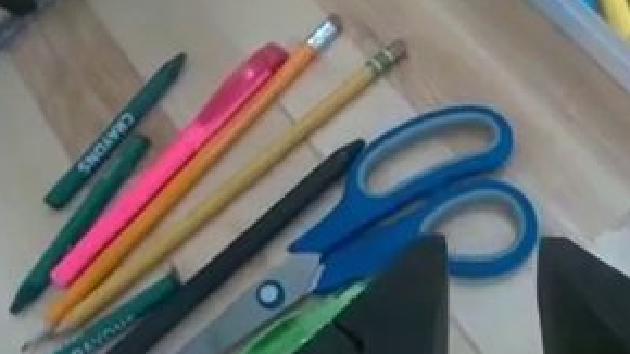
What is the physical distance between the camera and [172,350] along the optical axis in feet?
0.949

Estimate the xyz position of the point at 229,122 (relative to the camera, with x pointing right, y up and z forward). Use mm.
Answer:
(-36, 24, 319)

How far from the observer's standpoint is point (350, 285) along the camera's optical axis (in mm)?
279

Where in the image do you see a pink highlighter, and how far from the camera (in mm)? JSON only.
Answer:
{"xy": [146, 185], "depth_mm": 312}

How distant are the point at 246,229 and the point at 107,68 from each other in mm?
113

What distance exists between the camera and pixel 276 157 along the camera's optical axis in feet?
1.021

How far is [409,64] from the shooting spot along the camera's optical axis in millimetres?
318

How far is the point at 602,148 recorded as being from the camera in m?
0.282

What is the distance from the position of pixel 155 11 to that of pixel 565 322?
0.312 meters

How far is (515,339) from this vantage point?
0.855 feet

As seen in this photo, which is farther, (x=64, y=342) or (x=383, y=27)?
(x=383, y=27)

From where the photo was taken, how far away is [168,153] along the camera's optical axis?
12.43 inches

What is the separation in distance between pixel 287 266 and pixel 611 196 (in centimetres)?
13.4

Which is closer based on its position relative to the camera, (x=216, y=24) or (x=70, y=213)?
(x=70, y=213)

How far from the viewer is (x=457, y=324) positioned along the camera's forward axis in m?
0.268

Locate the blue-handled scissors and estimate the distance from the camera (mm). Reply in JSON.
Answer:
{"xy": [413, 190], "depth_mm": 283}

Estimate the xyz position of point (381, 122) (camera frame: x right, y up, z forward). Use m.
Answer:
(0.030, 0.024, 0.309)

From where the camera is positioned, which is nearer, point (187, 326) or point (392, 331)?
point (392, 331)

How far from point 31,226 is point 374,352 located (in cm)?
28.5
